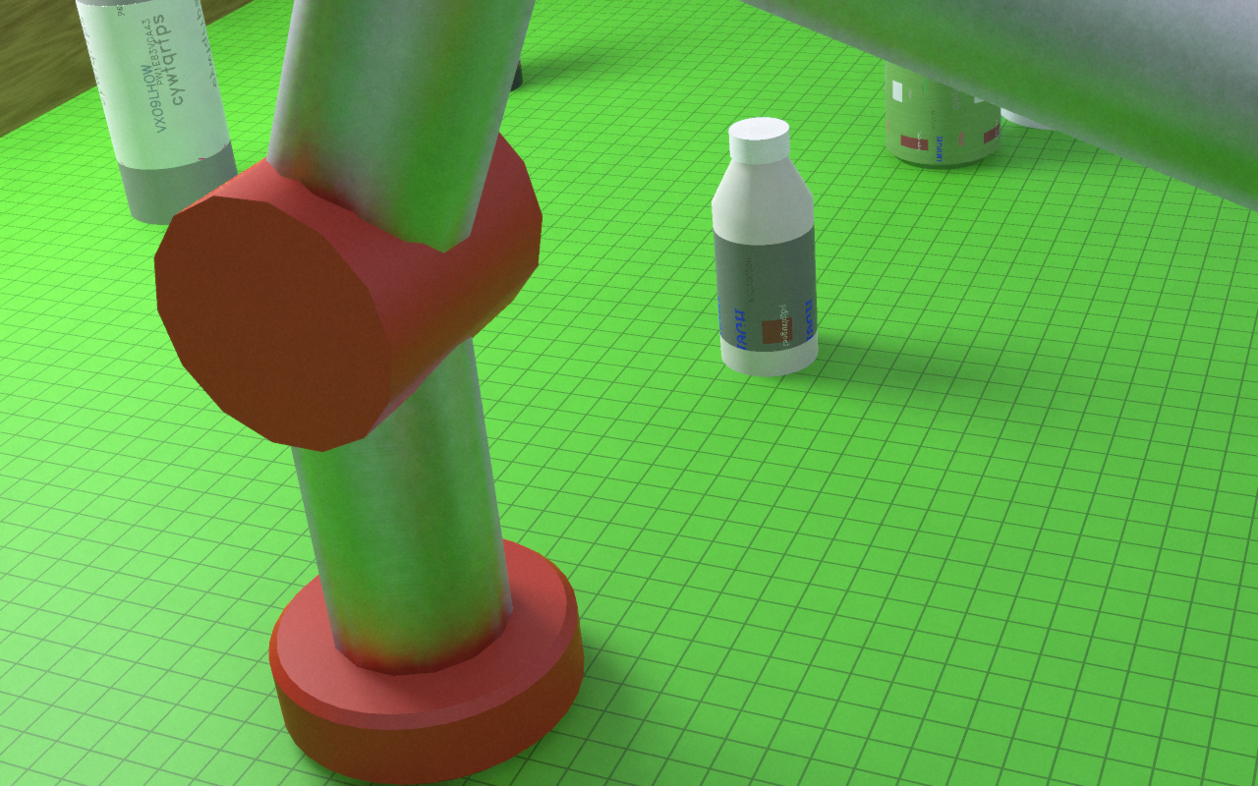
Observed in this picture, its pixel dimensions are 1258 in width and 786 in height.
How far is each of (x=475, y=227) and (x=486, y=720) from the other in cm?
18.5

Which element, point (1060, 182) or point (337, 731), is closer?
point (337, 731)

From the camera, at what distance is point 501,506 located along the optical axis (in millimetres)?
785

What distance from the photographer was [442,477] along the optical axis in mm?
593

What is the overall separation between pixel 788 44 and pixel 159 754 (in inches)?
33.19

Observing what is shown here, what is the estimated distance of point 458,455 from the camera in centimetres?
59.6

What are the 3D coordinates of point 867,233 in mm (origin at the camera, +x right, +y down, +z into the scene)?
(145, -97, 1008)

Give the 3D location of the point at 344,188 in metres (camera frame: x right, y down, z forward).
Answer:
(-0.089, -0.064, 0.520)

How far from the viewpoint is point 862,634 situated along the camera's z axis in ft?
2.24

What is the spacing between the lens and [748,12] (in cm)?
139.6

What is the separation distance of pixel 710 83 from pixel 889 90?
0.705ft

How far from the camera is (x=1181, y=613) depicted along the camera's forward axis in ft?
2.22

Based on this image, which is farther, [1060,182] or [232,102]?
[232,102]

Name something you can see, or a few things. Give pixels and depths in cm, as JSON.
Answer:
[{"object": "bottle", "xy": [765, 254], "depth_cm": 83.3}]

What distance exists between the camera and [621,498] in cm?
78.3

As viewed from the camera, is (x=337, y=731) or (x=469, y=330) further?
(x=337, y=731)

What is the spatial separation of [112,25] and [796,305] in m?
0.49

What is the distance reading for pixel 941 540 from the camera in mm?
733
